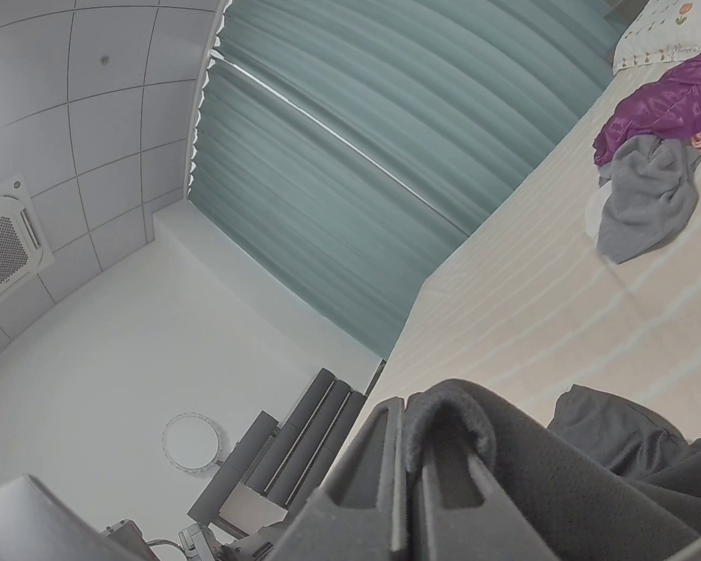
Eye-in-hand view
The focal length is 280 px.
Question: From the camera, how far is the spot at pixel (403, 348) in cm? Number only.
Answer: 112.7

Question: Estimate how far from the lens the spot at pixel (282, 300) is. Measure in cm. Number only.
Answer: 274.4

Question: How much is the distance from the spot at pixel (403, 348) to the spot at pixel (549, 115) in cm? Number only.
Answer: 140.9

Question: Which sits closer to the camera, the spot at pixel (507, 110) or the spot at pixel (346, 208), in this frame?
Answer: spot at pixel (507, 110)

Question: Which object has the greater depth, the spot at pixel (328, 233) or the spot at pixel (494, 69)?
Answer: spot at pixel (328, 233)

